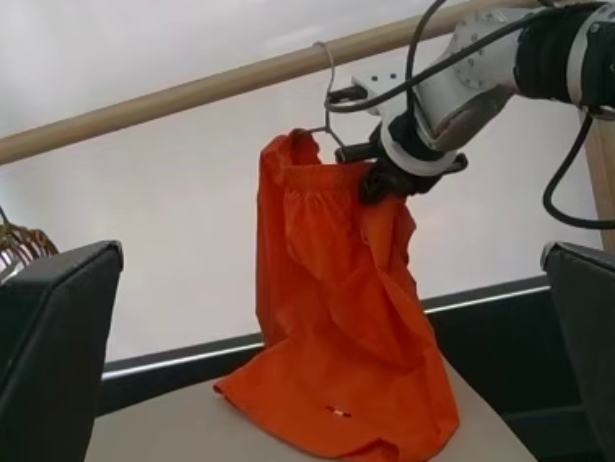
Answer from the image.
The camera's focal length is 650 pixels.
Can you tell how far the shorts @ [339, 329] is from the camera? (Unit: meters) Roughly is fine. 0.68 meters
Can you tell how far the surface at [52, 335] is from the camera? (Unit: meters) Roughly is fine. 0.07 meters
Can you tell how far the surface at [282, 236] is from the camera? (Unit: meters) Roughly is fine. 0.72 meters
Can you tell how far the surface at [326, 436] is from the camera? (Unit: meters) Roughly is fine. 0.54 meters
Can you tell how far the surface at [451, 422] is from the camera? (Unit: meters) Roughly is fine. 0.51 meters
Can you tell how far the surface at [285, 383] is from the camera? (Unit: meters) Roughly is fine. 0.64 meters
